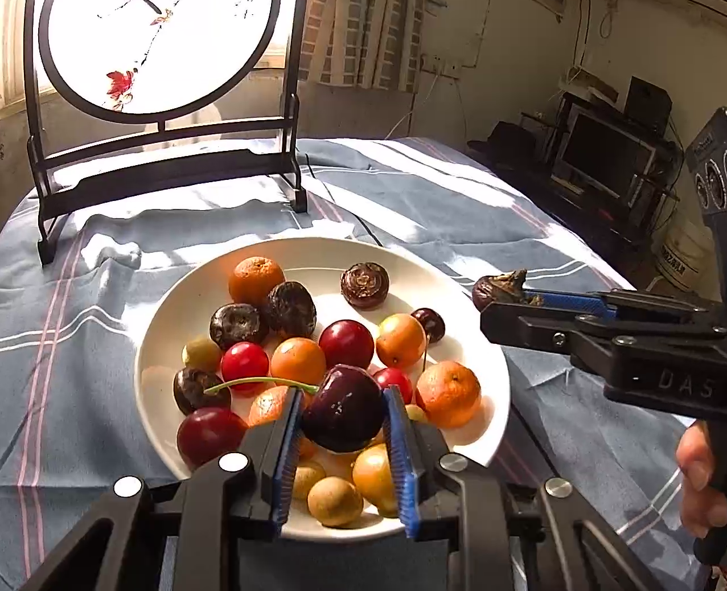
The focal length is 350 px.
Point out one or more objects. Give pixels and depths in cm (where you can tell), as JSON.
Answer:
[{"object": "framed bird screen", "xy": [157, 28]}, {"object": "blue cloth", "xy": [32, 335]}, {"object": "dark cherry", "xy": [342, 409], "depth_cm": 10.5}, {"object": "plate", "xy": [163, 307], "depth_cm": 22.4}]

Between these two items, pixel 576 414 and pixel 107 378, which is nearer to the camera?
pixel 107 378

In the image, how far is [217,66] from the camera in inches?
13.39

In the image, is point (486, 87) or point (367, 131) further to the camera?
point (486, 87)

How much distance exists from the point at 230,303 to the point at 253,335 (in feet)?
0.169

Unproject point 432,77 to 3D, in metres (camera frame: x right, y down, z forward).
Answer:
(0.275, -0.837, 1.138)

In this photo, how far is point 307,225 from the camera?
41.7cm

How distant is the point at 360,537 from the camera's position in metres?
0.134

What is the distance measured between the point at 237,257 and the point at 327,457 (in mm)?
187

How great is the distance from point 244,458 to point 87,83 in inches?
17.01

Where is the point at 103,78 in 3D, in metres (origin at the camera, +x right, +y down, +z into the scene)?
(-0.288, -0.254, 0.257)

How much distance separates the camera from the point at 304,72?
874 millimetres

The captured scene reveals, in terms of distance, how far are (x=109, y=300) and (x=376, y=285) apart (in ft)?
0.767

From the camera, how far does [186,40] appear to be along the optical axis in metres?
0.294

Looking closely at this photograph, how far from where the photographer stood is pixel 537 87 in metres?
1.277

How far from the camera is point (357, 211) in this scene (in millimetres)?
457

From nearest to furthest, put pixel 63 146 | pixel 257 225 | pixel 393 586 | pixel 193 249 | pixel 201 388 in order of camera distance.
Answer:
1. pixel 393 586
2. pixel 201 388
3. pixel 193 249
4. pixel 257 225
5. pixel 63 146

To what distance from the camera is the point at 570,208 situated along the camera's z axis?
3.226 ft
